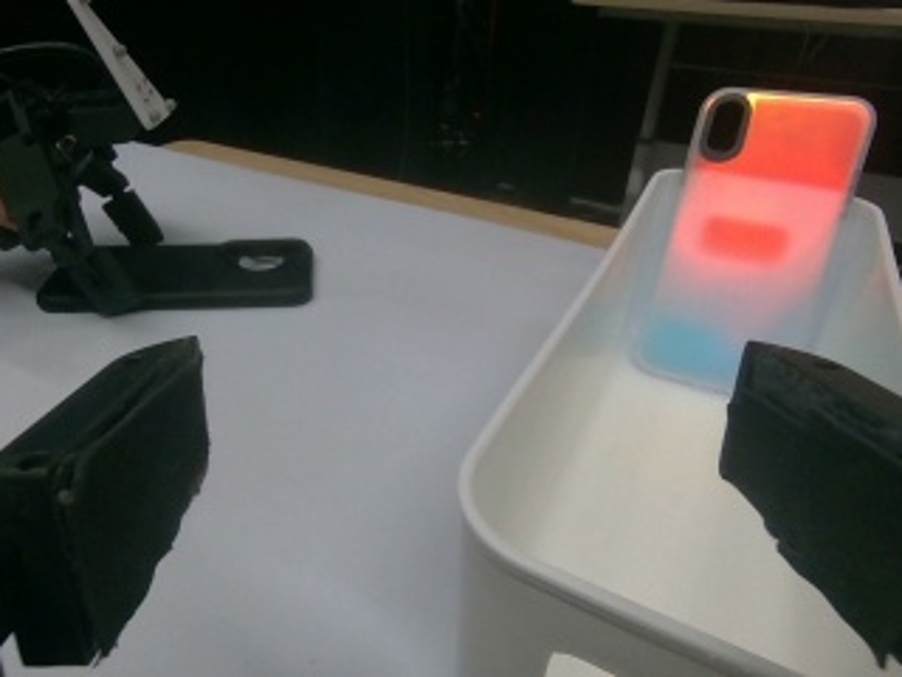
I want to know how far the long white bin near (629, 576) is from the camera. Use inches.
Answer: ~8.5 inches
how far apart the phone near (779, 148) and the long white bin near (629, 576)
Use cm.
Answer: ~21.4 centimetres
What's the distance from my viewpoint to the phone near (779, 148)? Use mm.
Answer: ~290 millimetres
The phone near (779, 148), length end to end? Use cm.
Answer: ~14.3 centimetres
